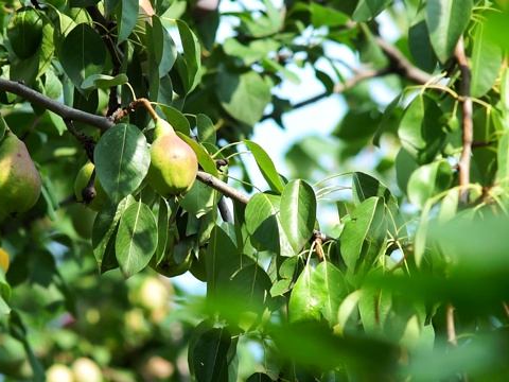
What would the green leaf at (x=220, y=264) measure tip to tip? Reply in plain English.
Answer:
The span of the green leaf at (x=220, y=264) along its longest direction is 0.07 m.
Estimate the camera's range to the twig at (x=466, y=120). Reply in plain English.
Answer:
The z-distance from the camera to the twig at (x=466, y=120) is 1.41 m.
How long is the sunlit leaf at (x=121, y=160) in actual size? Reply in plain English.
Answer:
Measured along its longest side, the sunlit leaf at (x=121, y=160) is about 0.06 m.
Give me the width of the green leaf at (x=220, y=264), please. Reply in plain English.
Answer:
A grasp on the green leaf at (x=220, y=264) requires a jaw opening of about 0.03 m.
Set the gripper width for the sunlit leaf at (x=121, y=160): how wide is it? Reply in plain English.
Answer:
The breadth of the sunlit leaf at (x=121, y=160) is about 0.04 m.
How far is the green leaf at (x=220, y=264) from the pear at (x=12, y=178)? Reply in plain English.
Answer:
distance from the green leaf at (x=220, y=264) to the pear at (x=12, y=178) is roughly 0.19 m
